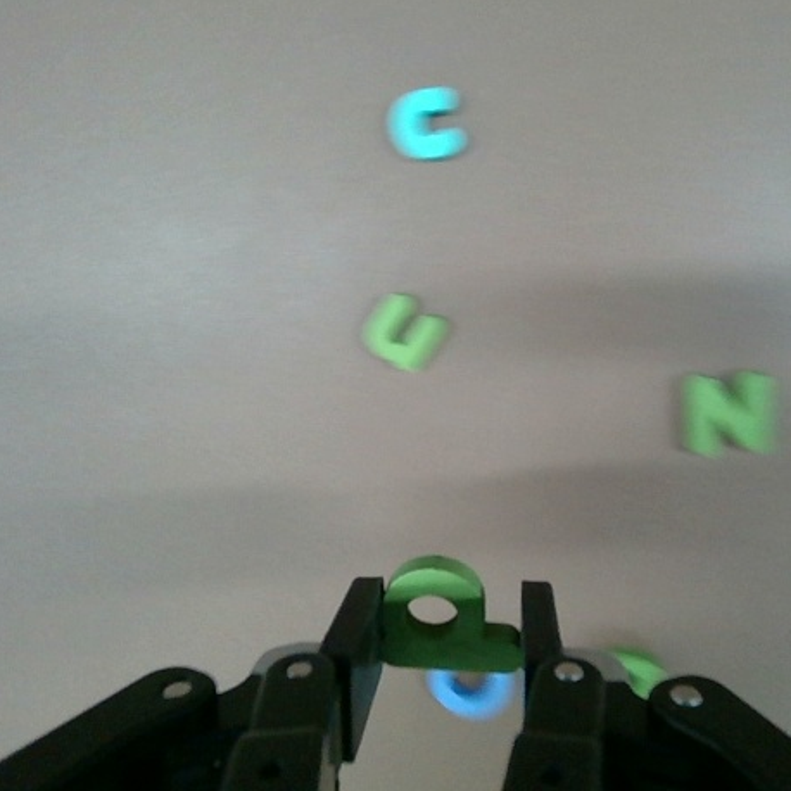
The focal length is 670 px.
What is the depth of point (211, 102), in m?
0.237
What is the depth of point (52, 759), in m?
0.097
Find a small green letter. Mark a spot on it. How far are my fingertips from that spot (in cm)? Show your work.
Where the fingertips would meet: pixel (450, 637), depth ≈ 16.4 cm
Small green letter: pixel (719, 411), depth ≈ 25.6 cm
Forward = object depth - fingertip depth = 25.6 - 16.4 = 9.2 cm
Right of the fingertips ≈ 9.7 cm
Down from the fingertips ≈ -5.2 cm
Straight-line distance = √(forward² + right² + down²) = √(9.2² + 9.7² + (-5.2)²) = 14.3 cm
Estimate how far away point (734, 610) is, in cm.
26.8
